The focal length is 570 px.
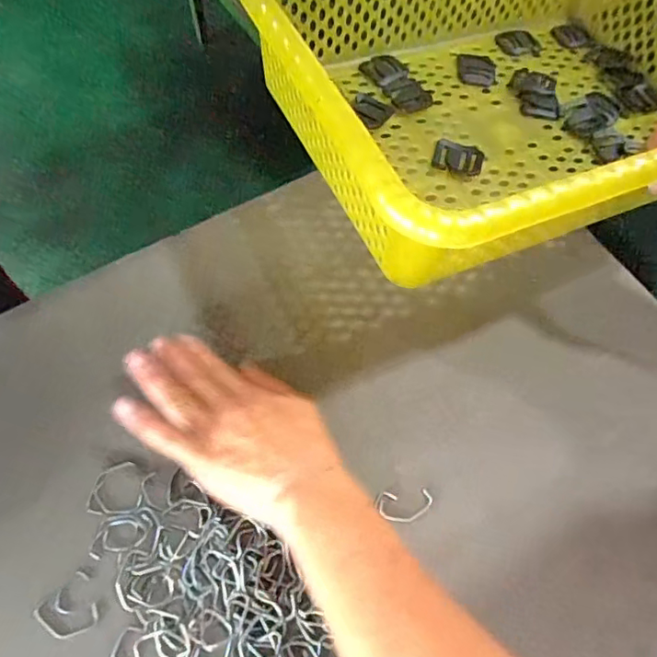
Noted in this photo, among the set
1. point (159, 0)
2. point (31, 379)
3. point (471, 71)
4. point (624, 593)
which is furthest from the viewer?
point (159, 0)

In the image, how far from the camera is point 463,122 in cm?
42.8

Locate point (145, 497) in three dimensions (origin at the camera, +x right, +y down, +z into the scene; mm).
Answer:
(-118, 109, 368)

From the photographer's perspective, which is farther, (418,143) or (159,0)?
(159,0)

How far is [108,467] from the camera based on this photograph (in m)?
0.376

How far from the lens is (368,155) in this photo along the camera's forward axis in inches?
10.87

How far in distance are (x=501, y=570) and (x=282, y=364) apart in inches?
7.70

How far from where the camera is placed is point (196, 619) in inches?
13.17

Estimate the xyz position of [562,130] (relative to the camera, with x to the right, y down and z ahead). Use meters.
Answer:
(0.178, -0.151, 0.434)

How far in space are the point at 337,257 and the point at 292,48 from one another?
173 mm

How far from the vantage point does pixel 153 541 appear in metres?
0.354

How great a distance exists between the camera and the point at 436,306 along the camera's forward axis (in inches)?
17.34

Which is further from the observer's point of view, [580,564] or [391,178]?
[580,564]

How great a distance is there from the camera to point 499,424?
40.2 centimetres

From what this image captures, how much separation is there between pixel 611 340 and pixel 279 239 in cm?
26.6

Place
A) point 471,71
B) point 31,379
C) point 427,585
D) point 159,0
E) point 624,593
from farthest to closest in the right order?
point 159,0, point 471,71, point 31,379, point 624,593, point 427,585

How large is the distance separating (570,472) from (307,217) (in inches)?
10.68

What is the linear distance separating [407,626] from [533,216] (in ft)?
0.638

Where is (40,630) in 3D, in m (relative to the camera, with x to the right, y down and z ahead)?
(-0.169, 0.177, 0.334)

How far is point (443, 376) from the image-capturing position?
0.410 meters

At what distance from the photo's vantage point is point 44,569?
348mm

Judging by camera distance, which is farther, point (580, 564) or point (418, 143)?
point (418, 143)

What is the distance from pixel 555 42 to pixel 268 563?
0.475m
